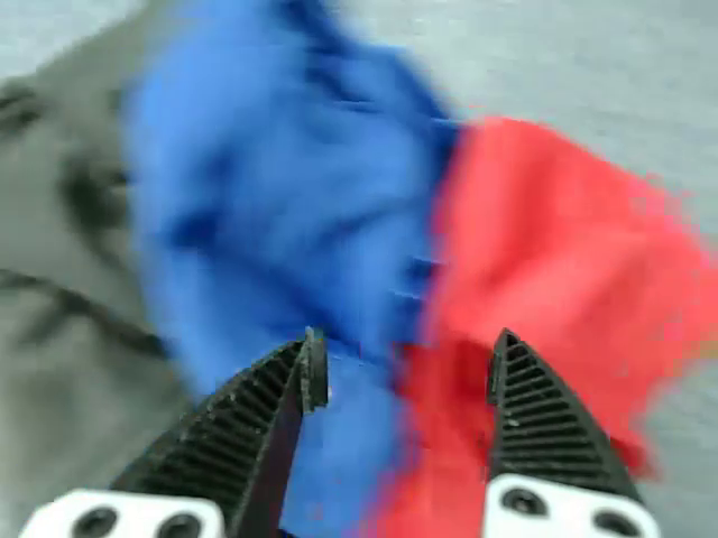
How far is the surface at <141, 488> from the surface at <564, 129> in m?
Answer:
It comes to 0.226m.
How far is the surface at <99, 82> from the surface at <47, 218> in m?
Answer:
It comes to 0.069m.
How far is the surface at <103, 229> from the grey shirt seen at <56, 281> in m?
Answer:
It comes to 0.032m.
